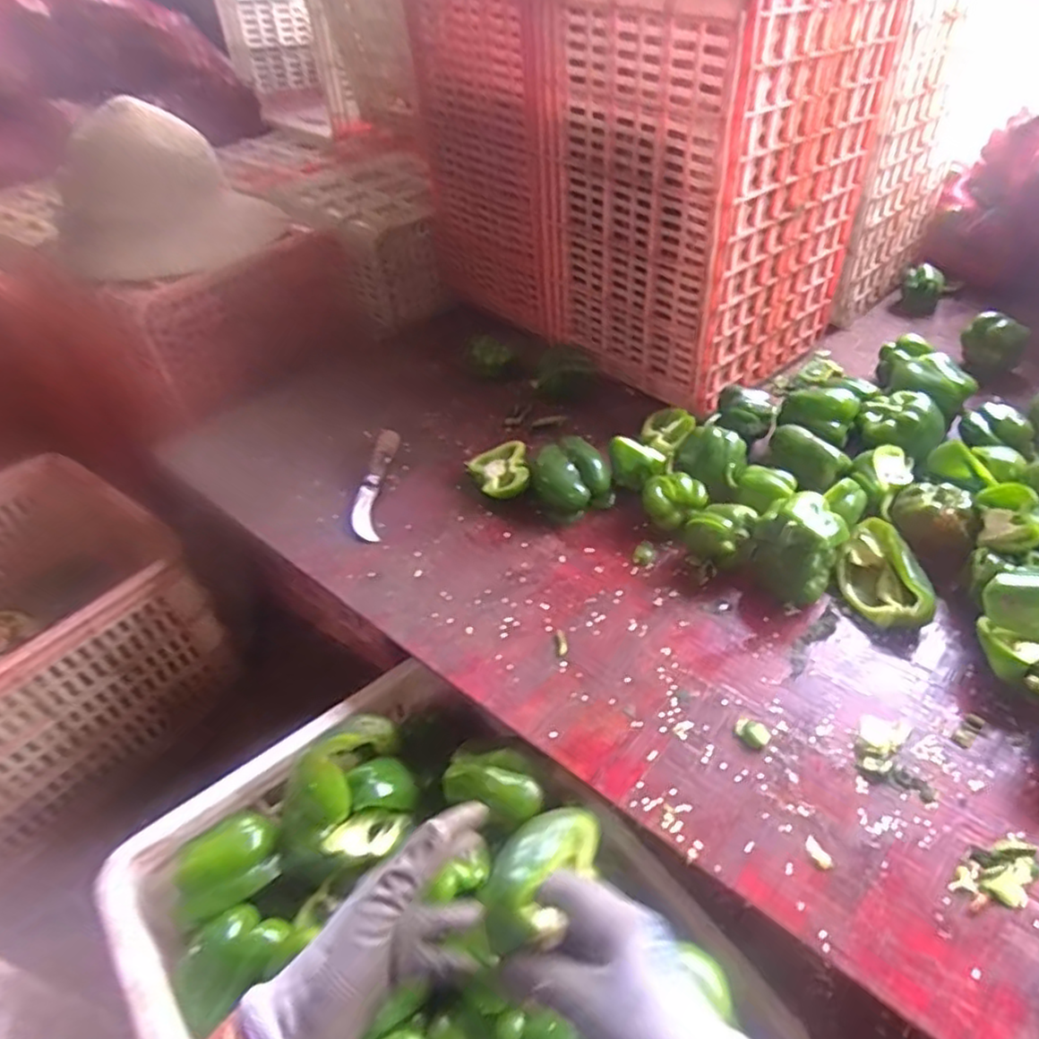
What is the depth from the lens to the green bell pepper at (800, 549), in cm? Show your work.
Edges: (819, 493), (776, 599)
True span across the line of sight ≈ 12.0 cm
Span in pixels = √((819 − 776)² + (599 − 493)²) = 114 px
Focal length ≈ 680 px
Depth = focal length × true span ÷ span in pixels = 680 × 12.0 ÷ 114 = 71.6 cm
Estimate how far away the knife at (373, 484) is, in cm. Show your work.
Edges: (386, 429), (363, 541)
True span across the line of sight ≈ 14.2 cm
Span in pixels = √((386 − 363)² + (541 − 429)²) = 114 px
Depth = focal length × true span ÷ span in pixels = 680 × 14.2 ÷ 114 = 84.7 cm
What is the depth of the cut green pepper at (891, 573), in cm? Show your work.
Edges: (882, 518), (882, 628)
True span across the line of sight ≈ 11.5 cm
Span in pixels = 628 − 518 = 110 px
Depth = focal length × true span ÷ span in pixels = 680 × 11.5 ÷ 110 = 71.1 cm
